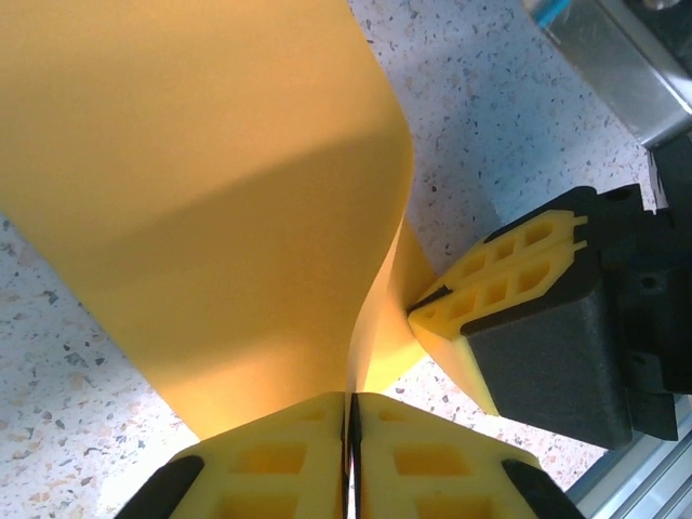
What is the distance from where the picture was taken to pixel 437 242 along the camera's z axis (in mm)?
157

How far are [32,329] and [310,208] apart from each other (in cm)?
8.2

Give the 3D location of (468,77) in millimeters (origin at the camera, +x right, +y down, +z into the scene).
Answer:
(45, -67, 154)

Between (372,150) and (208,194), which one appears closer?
(208,194)

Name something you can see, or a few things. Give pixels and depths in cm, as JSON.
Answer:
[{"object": "sheet", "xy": [216, 195], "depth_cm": 12.2}]

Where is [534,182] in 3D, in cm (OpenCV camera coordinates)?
(7.8, -3.2, 17.4)

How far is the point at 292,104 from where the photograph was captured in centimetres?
12.8

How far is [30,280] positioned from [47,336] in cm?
1.5

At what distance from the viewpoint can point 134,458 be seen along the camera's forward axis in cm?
12.2

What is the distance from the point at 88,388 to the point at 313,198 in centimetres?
8.4

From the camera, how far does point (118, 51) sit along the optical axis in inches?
4.24

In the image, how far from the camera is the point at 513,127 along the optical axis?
0.17 m

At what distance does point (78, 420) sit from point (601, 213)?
0.15 metres

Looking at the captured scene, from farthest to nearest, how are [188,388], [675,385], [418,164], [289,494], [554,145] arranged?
[554,145] → [418,164] → [188,388] → [675,385] → [289,494]

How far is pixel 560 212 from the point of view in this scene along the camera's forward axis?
12.7cm

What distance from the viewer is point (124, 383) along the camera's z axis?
118 mm

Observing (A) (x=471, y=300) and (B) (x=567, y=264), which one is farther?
(A) (x=471, y=300)

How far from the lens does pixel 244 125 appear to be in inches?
4.85
